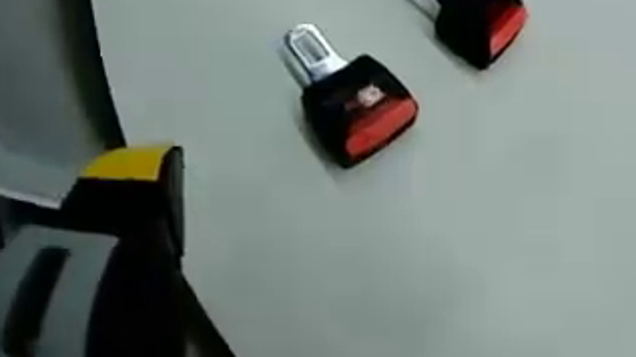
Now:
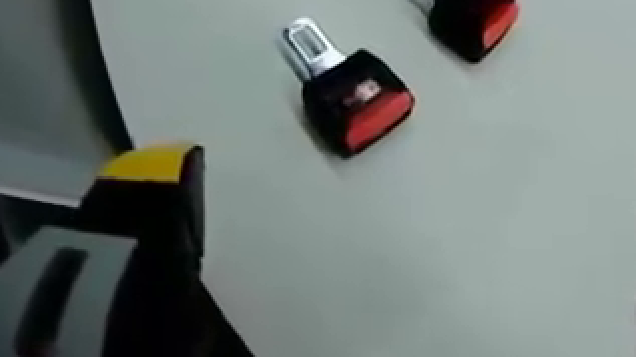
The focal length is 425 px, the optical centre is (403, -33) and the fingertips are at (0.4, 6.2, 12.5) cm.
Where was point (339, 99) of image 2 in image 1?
[340, 104]
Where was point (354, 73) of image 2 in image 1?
[355, 78]
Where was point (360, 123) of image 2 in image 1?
[361, 129]
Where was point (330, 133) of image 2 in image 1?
[330, 140]
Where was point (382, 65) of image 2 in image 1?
[385, 70]
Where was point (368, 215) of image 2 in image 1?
[372, 225]
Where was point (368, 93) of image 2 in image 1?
[370, 99]
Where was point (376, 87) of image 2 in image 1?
[378, 92]
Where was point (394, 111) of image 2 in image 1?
[397, 118]
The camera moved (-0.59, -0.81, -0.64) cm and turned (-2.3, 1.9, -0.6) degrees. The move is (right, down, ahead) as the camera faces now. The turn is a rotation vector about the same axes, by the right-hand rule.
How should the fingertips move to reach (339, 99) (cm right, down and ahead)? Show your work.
In image 1: (340, 104)
Lens distortion: small
Without the rotation = (340, 104) rotated by (2.3, -1.9, 0.6) degrees = (325, 85)
Shift in x = 325 - 339 = -14 px
Pixels from centre = 325 - 403 = -78 px
Depth = (focal length × move right - pixels from centre × move ahead) / shift = (425 × (-0.59) - (-78) × (-0.64)) / (-14) = (-250.75 - 49.92) / (-14) = -300.67 / (-14) = 21.5 cm
Right of the camera ≈ -3.4 cm
Down from the camera ≈ 7.0 cm
Offset = (right, down, depth) - fingertips = (-3.4, 7.0, 21.5) - (0.4, 6.2, 12.5) = (-3.8, 0.8, 9.0) cm
Is that point where the fingertips would close? no
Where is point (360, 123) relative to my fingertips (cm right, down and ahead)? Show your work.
In image 1: (361, 129)
Lens distortion: small
Without the rotation = (361, 129) rotated by (2.3, -1.9, 0.6) degrees = (346, 110)
Shift in x = 346 - 360 = -14 px
Pixels from centre = 346 - 403 = -57 px
Depth = (focal length × move right - pixels from centre × move ahead) / shift = (425 × (-0.59) - (-57) × (-0.64)) / (-14) = (-250.75 - 36.48) / (-14) = -287.23 / (-14) = 20.5 cm
Right of the camera ≈ -2.2 cm
Down from the camera ≈ 8.0 cm
Offset = (right, down, depth) - fingertips = (-2.2, 8.0, 20.5) - (0.4, 6.2, 12.5) = (-2.6, 1.8, 8.0) cm
Is that point where the fingertips would close? no
